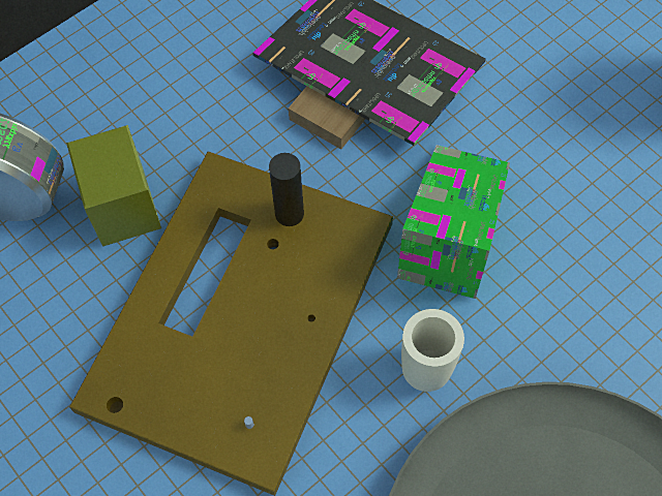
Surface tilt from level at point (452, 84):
10 degrees
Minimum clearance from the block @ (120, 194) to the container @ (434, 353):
0.175 m
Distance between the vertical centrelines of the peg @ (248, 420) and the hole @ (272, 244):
0.117 m
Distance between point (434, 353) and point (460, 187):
0.105 m
